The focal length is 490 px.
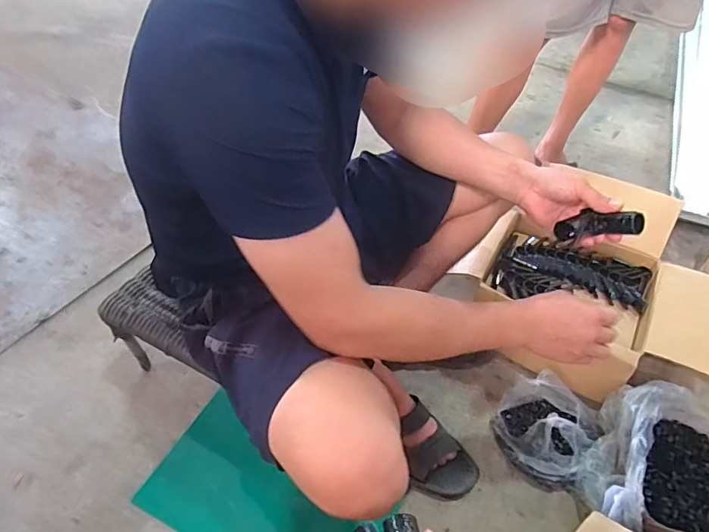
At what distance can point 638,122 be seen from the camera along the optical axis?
1.63 metres

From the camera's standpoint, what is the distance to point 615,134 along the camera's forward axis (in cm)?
160.5

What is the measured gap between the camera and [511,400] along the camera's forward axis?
0.91 meters

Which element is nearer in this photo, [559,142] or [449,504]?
[449,504]

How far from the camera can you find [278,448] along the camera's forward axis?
495mm

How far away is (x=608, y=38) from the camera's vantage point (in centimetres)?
118.1

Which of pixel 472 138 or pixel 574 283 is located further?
pixel 574 283

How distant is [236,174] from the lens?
1.600 ft

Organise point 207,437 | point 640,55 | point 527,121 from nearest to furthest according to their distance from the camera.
1. point 207,437
2. point 527,121
3. point 640,55

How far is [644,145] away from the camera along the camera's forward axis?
1541mm

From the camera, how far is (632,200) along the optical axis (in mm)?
1072

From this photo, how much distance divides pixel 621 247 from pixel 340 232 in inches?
31.97

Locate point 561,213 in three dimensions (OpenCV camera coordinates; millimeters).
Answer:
(307, -78, 720)

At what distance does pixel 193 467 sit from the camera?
2.785 ft

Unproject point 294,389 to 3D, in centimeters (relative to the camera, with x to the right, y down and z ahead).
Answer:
(-6.3, 13.0, 51.0)

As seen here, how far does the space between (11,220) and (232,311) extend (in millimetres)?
1055

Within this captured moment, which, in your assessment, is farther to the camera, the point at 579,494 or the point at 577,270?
the point at 577,270

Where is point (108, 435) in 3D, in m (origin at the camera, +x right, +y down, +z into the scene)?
(-0.451, 0.311, 0.890)

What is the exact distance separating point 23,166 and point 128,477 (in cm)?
113.7

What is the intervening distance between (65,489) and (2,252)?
0.69m

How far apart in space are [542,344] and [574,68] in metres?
0.95

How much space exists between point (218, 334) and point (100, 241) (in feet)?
2.56

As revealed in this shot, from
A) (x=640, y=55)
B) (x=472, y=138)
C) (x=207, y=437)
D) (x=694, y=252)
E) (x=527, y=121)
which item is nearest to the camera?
(x=472, y=138)
